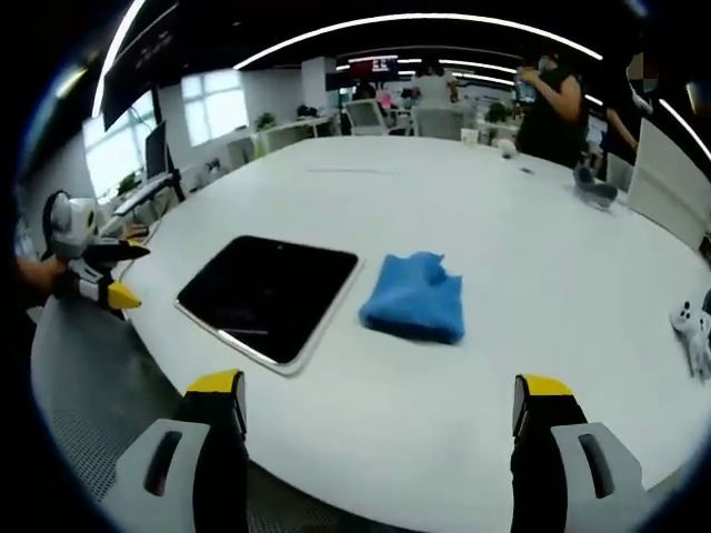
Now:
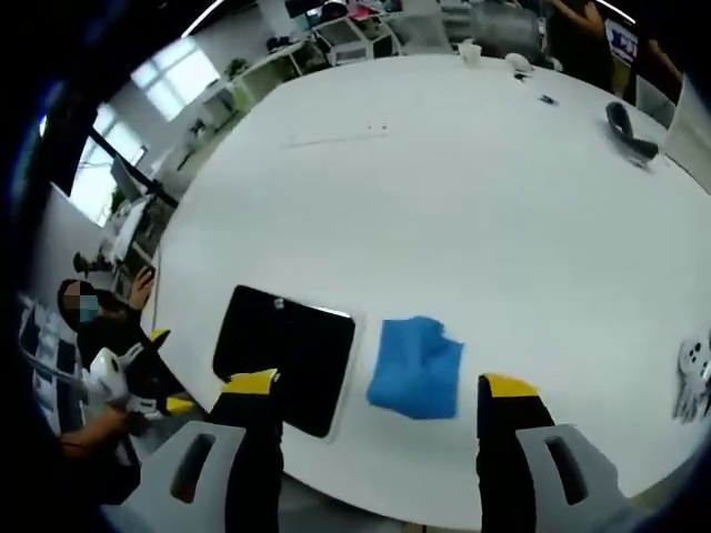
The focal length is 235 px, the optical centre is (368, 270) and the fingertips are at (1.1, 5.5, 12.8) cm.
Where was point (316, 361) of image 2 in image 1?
[307, 285]
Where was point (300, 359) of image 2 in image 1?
[288, 285]
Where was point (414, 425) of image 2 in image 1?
[415, 353]
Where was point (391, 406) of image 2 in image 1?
[387, 327]
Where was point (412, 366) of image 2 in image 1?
[415, 283]
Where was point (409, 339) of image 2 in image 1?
[412, 264]
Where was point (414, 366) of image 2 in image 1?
[417, 283]
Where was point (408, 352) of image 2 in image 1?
[411, 272]
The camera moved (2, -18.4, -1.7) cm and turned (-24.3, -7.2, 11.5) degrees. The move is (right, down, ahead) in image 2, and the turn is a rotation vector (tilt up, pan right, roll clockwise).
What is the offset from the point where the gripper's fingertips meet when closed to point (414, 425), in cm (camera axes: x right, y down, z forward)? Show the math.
Match in image 1: (415, 353)
Lens distortion: too large to triangulate
Depth ≈ 20.3 cm
Right of the camera ≈ 4.8 cm
Down from the camera ≈ 16.2 cm
From the fingertips = (right, down, depth) − fingertips = (4.8, 16.2, 20.3) − (1.1, 5.5, 12.8) = (3.7, 10.7, 7.5) cm
Between the fingers? no
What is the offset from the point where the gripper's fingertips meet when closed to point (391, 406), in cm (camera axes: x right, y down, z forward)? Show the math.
Match in image 1: (387, 327)
Lens distortion: too large to triangulate
Depth ≈ 20.5 cm
Right of the camera ≈ 2.3 cm
Down from the camera ≈ 13.6 cm
From the fingertips = (right, down, depth) − fingertips = (2.3, 13.6, 20.5) − (1.1, 5.5, 12.8) = (1.2, 8.1, 7.7) cm
Between the fingers? no
